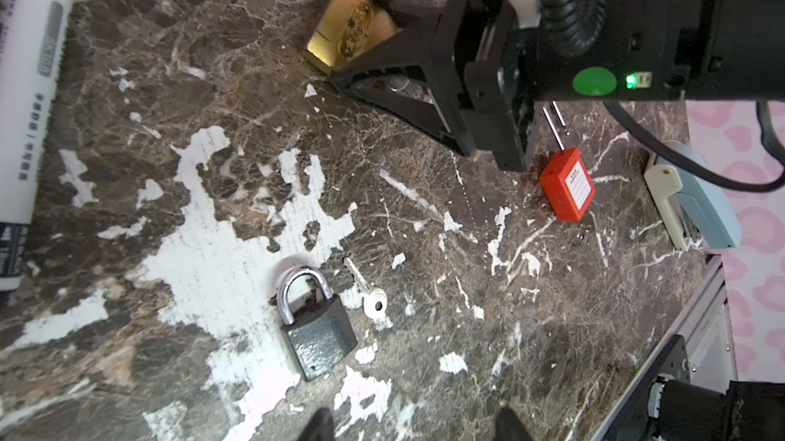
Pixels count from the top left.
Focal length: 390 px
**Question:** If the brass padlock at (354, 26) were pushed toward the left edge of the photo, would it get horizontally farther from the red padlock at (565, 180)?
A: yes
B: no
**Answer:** A: yes

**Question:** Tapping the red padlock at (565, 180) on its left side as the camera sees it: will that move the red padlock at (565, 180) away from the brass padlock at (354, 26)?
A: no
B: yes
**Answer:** B: yes

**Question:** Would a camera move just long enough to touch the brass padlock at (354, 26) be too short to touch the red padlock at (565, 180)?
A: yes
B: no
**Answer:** A: yes

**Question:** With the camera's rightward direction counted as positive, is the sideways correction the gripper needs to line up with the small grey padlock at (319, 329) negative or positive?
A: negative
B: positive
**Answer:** A: negative

